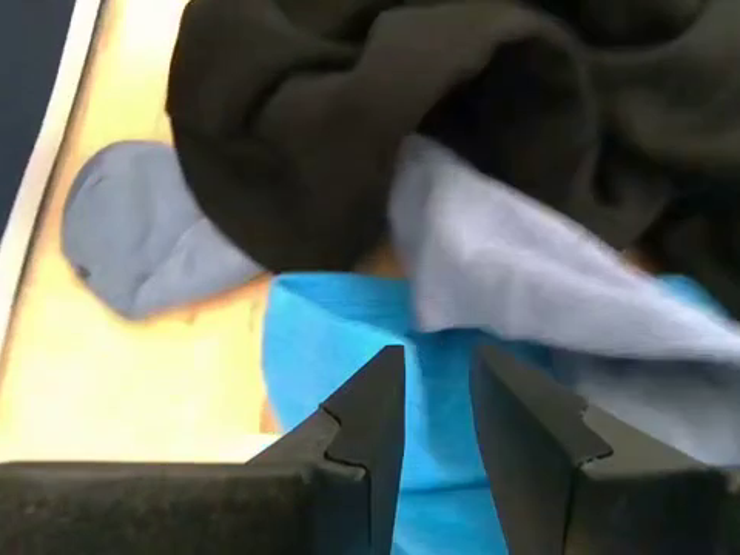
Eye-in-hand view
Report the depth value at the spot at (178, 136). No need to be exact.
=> ~21cm
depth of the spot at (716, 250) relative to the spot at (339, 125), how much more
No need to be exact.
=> ~3cm
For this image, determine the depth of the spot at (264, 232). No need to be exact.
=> ~20cm
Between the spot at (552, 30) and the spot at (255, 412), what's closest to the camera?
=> the spot at (552, 30)
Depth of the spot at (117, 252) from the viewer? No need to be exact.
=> ~22cm
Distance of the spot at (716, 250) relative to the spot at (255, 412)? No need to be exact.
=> ~19cm
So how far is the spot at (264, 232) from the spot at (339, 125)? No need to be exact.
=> ~7cm
